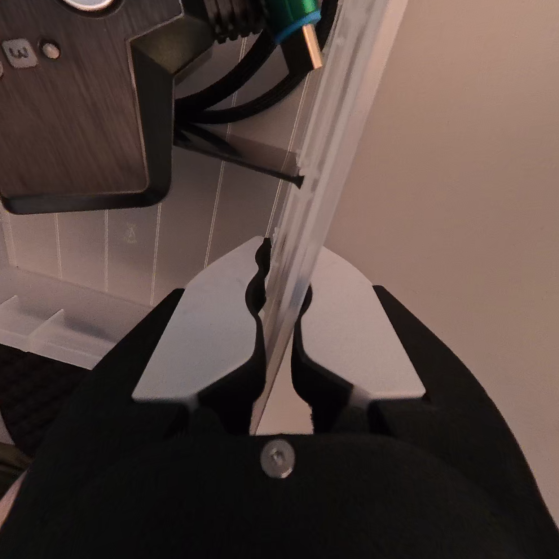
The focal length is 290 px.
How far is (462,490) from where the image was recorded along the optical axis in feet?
0.16

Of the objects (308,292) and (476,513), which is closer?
(476,513)

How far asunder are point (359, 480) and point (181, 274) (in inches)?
6.96

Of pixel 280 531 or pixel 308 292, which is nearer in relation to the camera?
pixel 280 531

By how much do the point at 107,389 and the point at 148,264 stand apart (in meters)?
0.15

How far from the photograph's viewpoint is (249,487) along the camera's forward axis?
0.163 ft

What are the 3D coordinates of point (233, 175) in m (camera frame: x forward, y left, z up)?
(0.165, 0.027, 0.062)

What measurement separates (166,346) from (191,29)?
7.9 cm

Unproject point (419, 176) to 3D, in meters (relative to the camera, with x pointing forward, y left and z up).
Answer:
(0.152, -0.076, 0.057)

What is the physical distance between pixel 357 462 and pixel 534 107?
17.6 centimetres

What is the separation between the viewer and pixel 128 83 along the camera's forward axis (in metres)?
0.06

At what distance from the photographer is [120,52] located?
2.43 inches

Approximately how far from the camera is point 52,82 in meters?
0.06

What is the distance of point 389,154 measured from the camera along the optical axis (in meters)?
0.15

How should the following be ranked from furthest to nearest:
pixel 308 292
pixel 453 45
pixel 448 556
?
pixel 453 45
pixel 308 292
pixel 448 556

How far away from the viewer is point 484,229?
0.16 m

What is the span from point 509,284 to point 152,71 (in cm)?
20.9

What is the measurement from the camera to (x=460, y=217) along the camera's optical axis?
160 mm

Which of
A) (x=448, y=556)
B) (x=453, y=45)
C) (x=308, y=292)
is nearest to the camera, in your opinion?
(x=448, y=556)

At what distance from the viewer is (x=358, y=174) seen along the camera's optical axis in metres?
0.16

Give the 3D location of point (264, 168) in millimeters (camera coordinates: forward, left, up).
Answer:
(116, 6, 47)

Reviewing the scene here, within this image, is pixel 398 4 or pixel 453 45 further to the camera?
pixel 453 45

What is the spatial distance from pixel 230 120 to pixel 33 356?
9.36 inches
